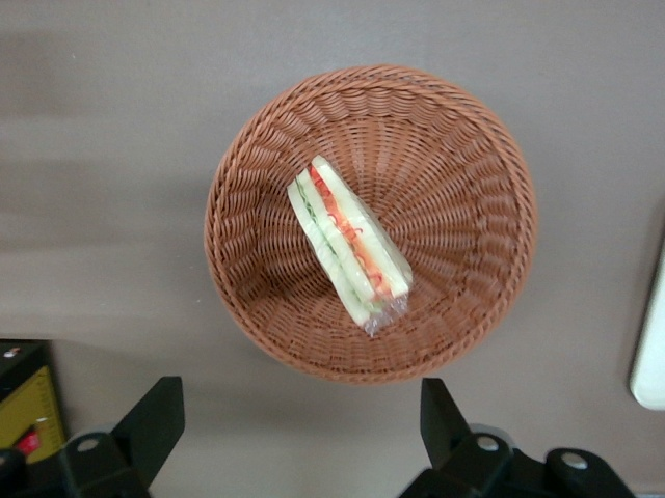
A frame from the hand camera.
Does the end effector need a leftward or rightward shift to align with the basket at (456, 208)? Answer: Pretty sure it's right.
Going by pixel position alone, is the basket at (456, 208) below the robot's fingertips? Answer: No.
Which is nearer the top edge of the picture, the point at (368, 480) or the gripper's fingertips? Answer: The gripper's fingertips are closer to the top edge than the point at (368, 480).
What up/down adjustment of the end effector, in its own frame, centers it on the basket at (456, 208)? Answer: It's 2.3 inches up.
